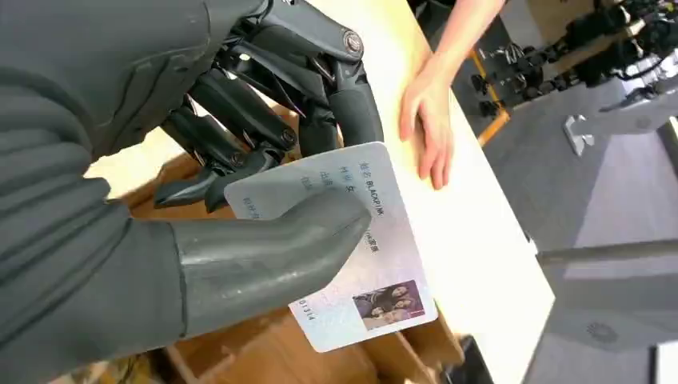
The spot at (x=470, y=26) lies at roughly 18 inches from the camera.
